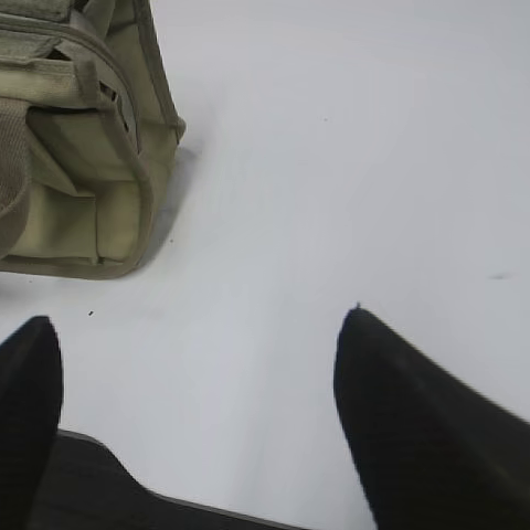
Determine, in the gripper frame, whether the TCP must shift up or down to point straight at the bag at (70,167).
down
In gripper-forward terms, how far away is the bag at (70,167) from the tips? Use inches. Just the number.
9.7
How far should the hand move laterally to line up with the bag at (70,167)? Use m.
0.080 to the left
